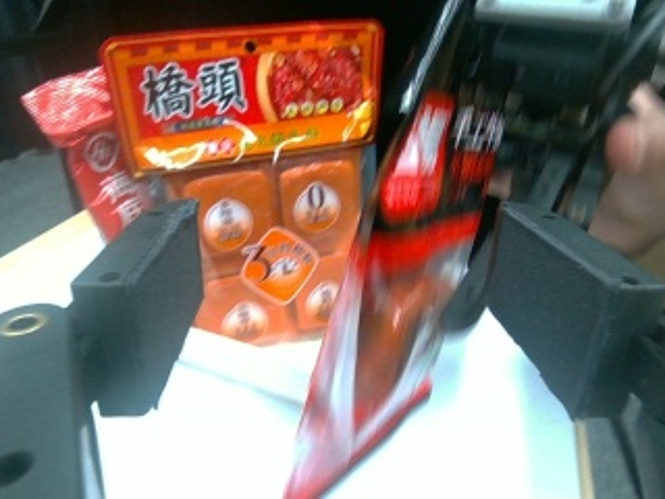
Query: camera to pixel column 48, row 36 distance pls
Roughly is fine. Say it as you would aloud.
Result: one hundred sixteen centimetres
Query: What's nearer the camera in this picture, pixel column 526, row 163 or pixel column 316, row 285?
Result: pixel column 526, row 163
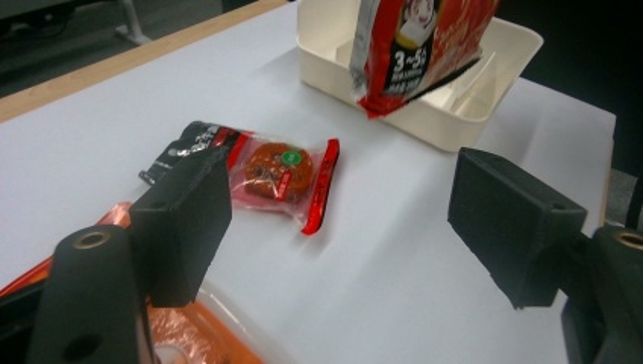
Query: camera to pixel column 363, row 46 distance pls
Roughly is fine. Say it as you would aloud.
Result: nineteen centimetres
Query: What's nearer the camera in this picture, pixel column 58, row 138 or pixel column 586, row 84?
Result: pixel column 58, row 138
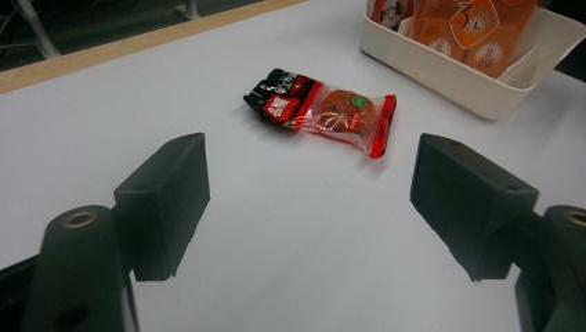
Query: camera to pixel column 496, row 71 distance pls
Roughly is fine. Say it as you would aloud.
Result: forty centimetres
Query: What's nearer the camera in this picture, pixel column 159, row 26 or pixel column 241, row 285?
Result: pixel column 241, row 285
